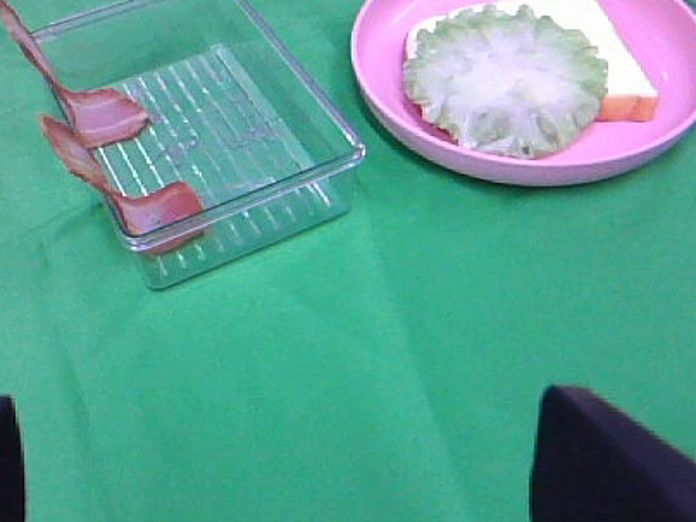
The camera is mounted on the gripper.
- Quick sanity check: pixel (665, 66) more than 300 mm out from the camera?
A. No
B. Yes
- B
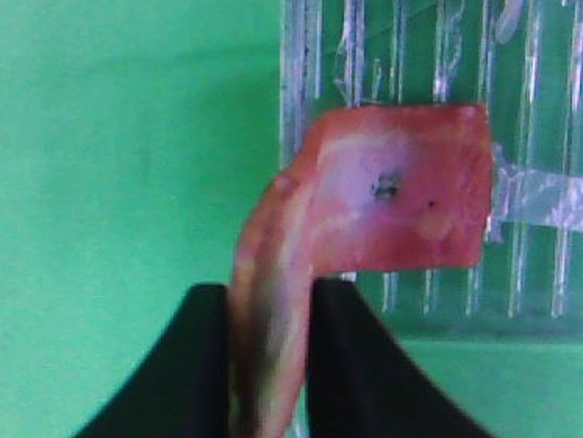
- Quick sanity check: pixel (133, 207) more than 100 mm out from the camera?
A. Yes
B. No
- A
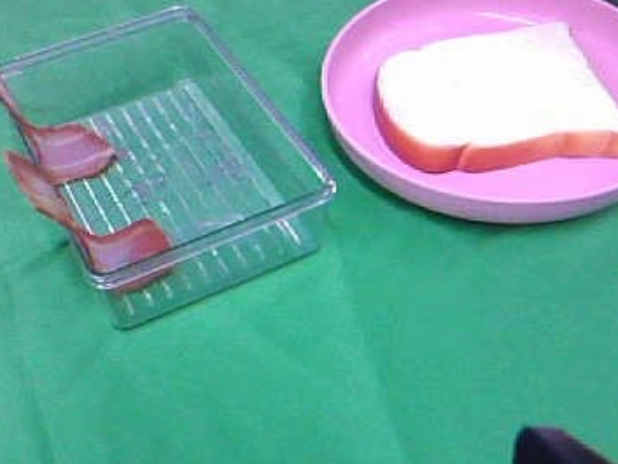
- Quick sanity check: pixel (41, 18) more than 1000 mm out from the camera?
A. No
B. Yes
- A
